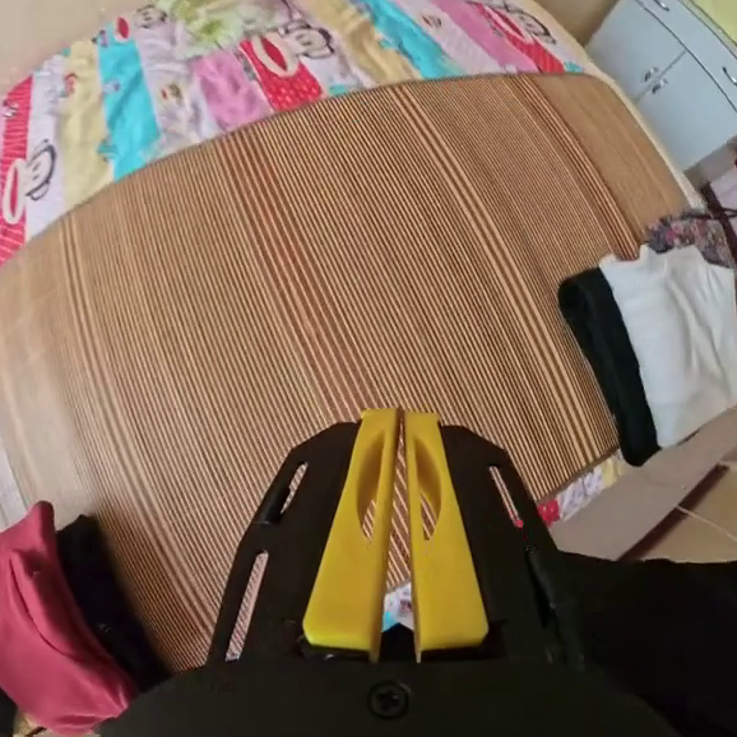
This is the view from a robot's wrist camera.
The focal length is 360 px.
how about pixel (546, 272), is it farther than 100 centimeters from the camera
no
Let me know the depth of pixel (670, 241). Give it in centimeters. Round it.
roughly 61 centimeters
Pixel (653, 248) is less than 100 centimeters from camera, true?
yes
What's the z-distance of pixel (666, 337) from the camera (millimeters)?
roughly 519 millimeters
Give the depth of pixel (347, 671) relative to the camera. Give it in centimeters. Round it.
roughly 4 centimeters
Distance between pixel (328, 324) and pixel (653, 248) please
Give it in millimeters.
roughly 732 millimeters
